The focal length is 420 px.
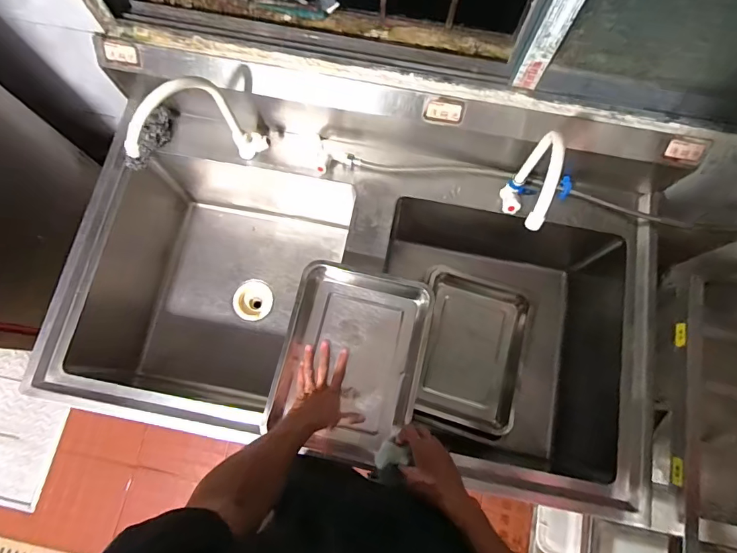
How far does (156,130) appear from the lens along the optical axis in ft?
2.984

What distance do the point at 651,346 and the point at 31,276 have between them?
5.442 ft

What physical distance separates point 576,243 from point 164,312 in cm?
113.1

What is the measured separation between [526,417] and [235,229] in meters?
0.897

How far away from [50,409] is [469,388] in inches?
57.04

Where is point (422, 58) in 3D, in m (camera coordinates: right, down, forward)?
(0.106, -0.428, 0.832)

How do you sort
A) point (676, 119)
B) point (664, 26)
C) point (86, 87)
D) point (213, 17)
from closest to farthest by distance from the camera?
point (664, 26)
point (676, 119)
point (213, 17)
point (86, 87)

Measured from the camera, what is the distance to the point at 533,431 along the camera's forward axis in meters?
1.023

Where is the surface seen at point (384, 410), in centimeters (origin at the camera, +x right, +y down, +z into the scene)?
(3.0, 25.7, 81.1)

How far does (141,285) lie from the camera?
1102mm

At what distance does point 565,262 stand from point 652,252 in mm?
296

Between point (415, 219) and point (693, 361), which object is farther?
point (415, 219)

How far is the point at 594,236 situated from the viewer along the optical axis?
1.013 metres

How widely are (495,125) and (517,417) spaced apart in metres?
0.666

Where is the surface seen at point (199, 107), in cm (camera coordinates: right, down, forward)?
(-39.9, -39.9, 100.1)

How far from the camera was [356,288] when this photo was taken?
857 millimetres

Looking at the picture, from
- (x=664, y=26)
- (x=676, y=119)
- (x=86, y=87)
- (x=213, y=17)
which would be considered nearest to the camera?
(x=664, y=26)

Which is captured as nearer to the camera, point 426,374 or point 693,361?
point 693,361

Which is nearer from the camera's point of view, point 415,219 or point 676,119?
point 676,119

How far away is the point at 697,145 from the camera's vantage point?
0.783 m

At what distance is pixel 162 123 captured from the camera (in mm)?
923

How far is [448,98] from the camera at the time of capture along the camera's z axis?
0.794 metres

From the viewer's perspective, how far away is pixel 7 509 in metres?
1.476
